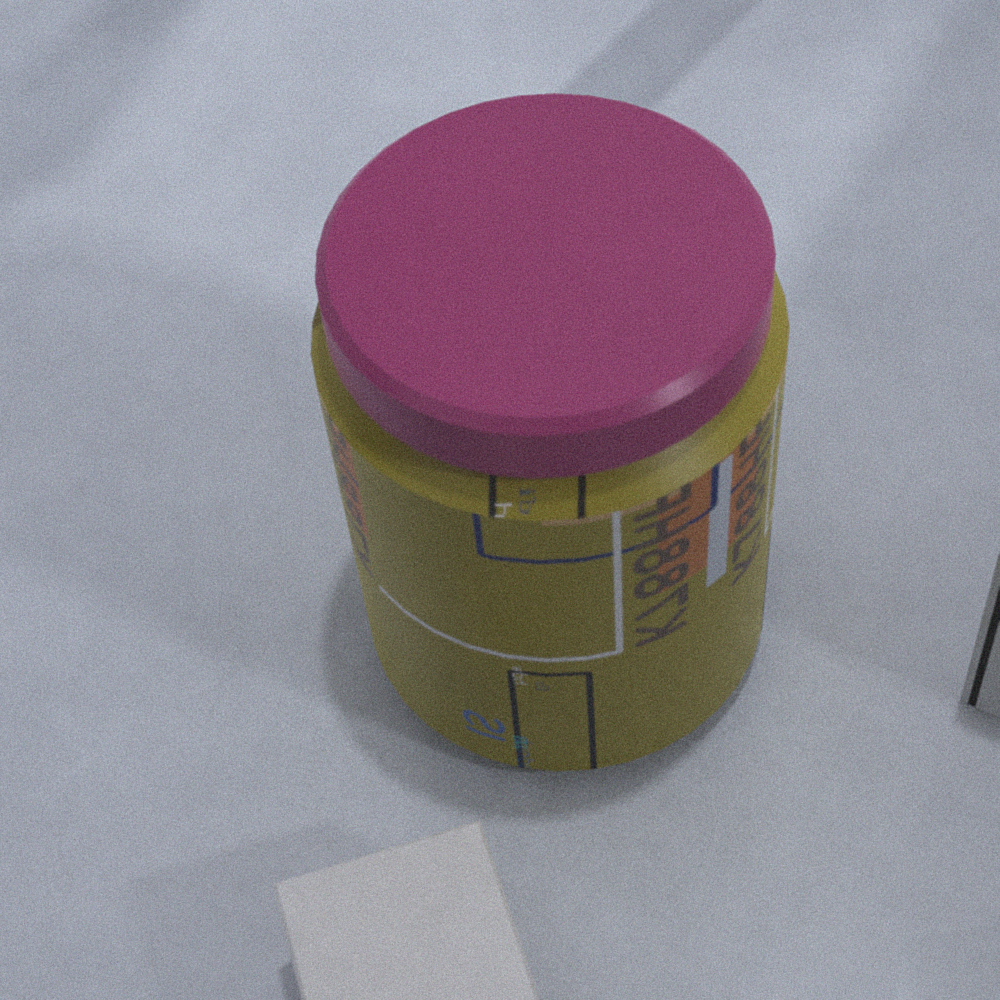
[request] How far is the jar near <555, 422> from where the picture was taken?
[reply] Somewhere near 29 cm.
[request] Distance of the point at <468, 418> from the lens?
[reply] Maybe 29 cm.
[request] In the actual world, the jar near <555, 422> is how far from the point at <726, 309>?
[reply] 3 cm
[request] Of the point at <440, 141> and the point at <206, 487>, which one is farther from the camera?
[reply] The point at <206, 487>.
[request] From the camera's viewpoint, is the point at <485, 297> closer in than the point at <97, 263>?
[reply] yes
[request] Any idea how far the point at <274, 645> is from the point at <440, 141>?
[reply] Best guess: 12 cm.
